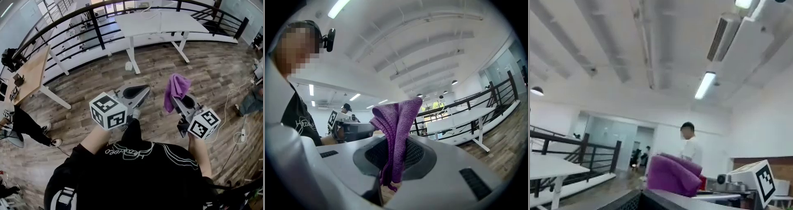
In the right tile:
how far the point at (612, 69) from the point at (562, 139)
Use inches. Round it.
~146 inches.
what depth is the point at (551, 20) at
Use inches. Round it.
~108 inches.
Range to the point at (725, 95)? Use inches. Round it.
~179 inches.
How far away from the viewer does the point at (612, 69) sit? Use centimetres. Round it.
~478 centimetres.
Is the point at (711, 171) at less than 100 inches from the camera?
No.
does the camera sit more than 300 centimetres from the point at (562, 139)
No.
